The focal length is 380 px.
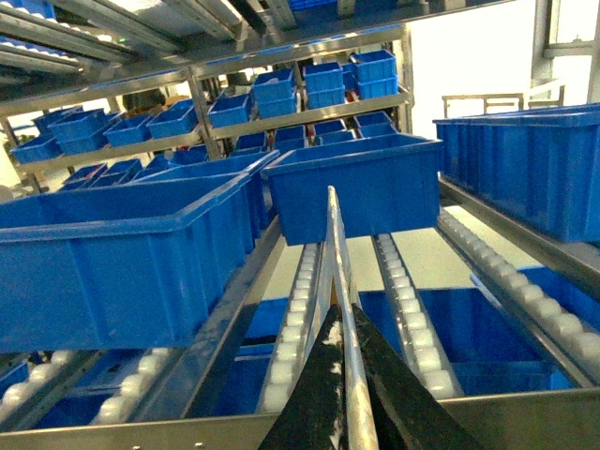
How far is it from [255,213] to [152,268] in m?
0.352

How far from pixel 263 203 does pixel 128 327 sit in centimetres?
41.8

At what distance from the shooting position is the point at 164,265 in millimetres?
430

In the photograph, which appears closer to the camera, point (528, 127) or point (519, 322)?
point (519, 322)

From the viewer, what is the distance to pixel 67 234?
412 millimetres

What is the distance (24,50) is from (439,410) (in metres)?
1.156

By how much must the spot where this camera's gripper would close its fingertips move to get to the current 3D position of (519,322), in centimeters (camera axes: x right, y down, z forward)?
(24.5, 8.7, 35.1)

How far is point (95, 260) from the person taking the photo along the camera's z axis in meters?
0.440

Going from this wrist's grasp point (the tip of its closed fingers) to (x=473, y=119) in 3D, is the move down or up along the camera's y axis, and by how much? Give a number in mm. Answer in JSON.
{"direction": "up", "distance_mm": 261}

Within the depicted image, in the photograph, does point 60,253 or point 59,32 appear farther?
point 59,32

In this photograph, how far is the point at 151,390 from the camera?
15.55 inches

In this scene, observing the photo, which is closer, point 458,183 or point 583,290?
point 583,290

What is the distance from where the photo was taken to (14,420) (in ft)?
1.358

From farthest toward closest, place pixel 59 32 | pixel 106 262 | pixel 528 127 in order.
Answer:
1. pixel 59 32
2. pixel 528 127
3. pixel 106 262

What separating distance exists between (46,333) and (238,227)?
1.004ft

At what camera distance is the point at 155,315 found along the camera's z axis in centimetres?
45.1

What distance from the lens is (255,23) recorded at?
0.927m

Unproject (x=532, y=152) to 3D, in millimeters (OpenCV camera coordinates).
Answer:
(336, -121, 563)

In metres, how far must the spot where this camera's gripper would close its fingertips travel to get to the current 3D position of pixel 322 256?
0.635

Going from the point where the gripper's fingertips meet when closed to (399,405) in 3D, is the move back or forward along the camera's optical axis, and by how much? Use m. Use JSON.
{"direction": "back", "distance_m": 0.035}

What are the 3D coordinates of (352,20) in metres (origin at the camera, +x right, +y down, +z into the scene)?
(0.109, -0.528, 0.932)

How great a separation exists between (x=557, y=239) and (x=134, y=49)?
1.033 meters

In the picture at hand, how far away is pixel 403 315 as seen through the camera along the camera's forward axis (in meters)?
0.464

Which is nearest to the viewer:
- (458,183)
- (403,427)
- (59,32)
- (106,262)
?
(403,427)

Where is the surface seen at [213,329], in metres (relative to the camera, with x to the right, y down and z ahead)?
(-0.117, 0.119, 0.461)

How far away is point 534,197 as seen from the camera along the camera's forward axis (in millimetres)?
577
